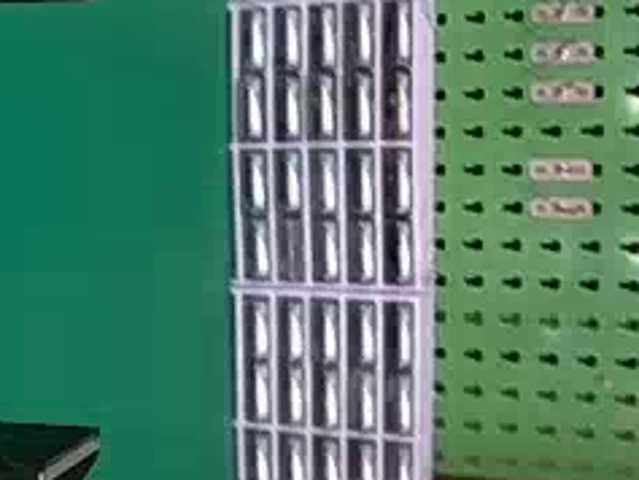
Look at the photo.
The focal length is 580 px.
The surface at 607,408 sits 74.0 centimeters from the camera.
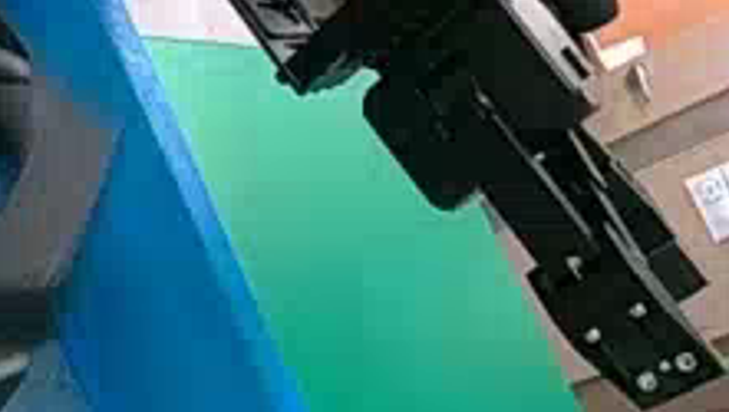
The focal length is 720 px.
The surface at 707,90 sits 252.0 centimeters from the camera.
